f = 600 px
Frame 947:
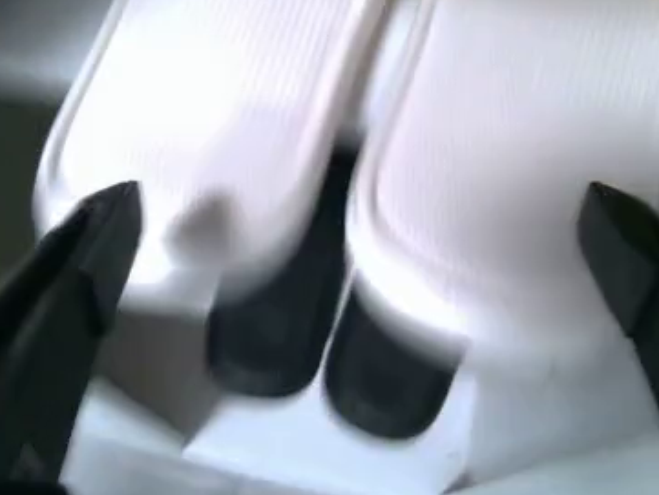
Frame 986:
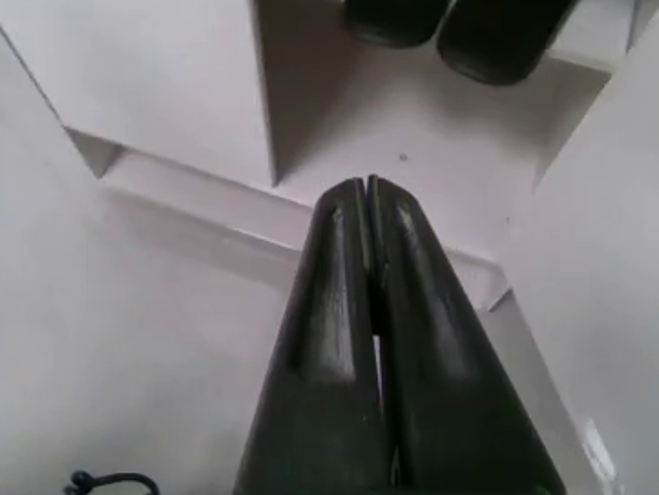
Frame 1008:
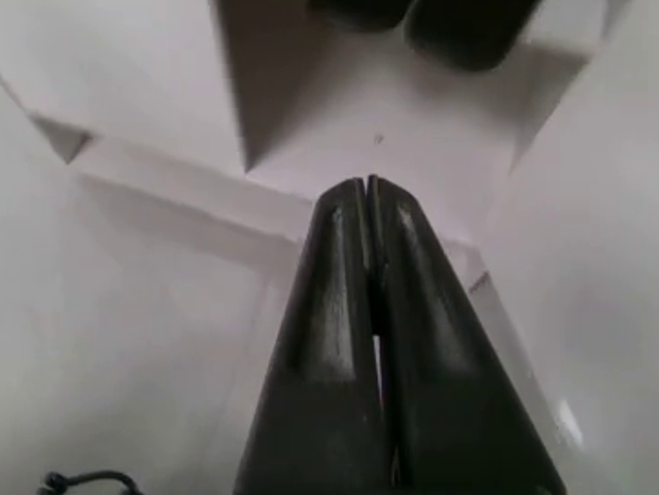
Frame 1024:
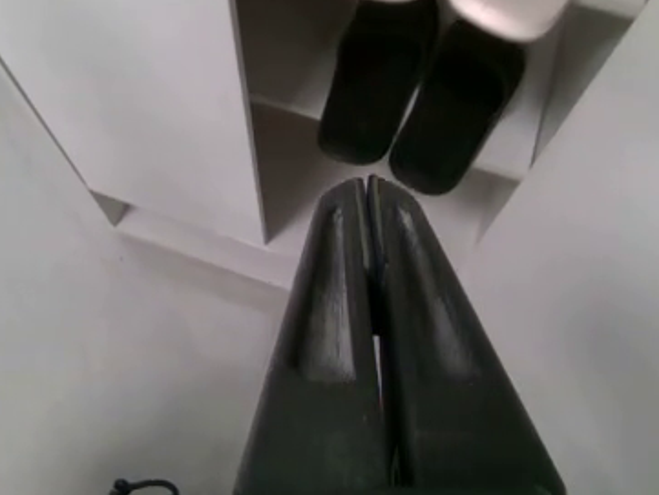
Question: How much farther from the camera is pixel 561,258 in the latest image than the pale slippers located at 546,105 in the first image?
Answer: 14.4 in

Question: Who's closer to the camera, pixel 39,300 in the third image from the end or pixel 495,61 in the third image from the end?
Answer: pixel 495,61 in the third image from the end

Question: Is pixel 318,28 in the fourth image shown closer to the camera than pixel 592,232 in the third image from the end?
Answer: no

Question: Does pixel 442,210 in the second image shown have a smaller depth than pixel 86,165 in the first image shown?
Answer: no

